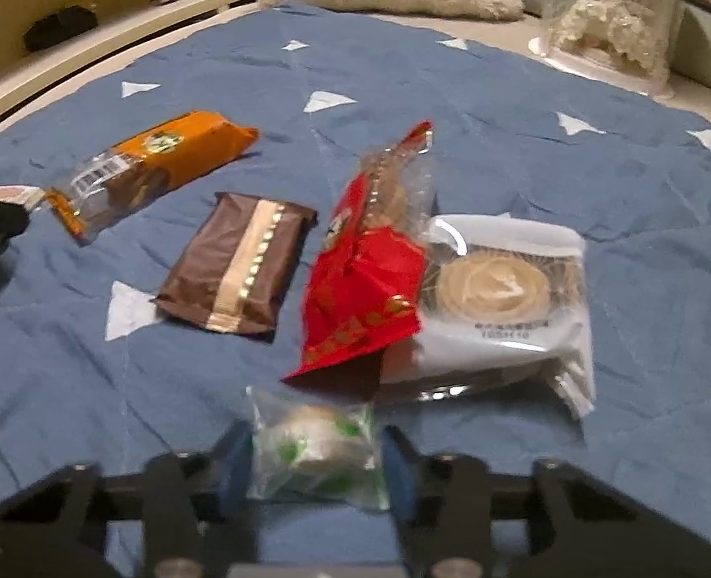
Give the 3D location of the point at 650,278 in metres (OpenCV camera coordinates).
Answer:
(0.150, -0.008, 0.206)

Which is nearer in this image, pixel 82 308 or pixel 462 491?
pixel 462 491

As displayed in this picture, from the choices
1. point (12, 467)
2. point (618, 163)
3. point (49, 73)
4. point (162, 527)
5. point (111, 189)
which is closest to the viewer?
point (162, 527)

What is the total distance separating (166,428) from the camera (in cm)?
15.9

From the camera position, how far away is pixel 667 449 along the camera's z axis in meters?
0.146

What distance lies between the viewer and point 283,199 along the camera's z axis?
253mm

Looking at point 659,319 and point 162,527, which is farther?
point 659,319

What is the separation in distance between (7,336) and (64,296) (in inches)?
1.40

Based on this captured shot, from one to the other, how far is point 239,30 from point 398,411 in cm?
45.4

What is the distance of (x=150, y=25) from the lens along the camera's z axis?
0.492 m

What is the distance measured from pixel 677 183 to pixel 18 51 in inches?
33.19

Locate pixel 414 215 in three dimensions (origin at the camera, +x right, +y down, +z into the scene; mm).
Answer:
(26, -32, 204)

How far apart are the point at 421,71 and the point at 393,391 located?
1.009ft

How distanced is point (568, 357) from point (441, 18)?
0.570m

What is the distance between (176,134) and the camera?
26.0 cm

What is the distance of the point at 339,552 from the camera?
13.0 centimetres

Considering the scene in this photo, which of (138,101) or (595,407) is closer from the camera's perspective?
(595,407)

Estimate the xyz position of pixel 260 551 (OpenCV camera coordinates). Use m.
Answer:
(-0.029, 0.082, 0.130)

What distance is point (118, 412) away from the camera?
0.530 feet

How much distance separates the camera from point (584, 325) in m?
0.152

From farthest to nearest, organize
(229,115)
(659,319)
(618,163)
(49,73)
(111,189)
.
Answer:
(49,73)
(229,115)
(618,163)
(111,189)
(659,319)

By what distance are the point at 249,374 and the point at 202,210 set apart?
0.361ft

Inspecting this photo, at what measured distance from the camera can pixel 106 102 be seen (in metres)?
0.341
